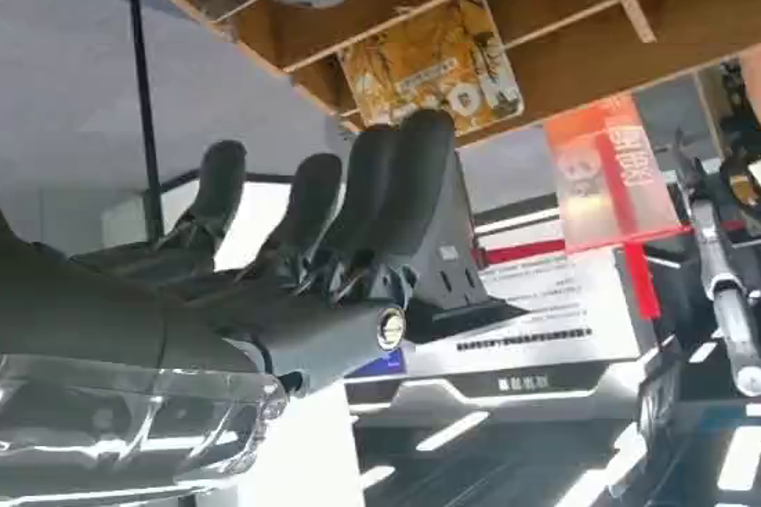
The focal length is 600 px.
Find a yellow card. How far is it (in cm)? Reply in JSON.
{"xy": [434, 67], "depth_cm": 18.9}
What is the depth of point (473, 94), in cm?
18.6
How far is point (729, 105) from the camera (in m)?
2.05
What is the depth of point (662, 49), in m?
0.18
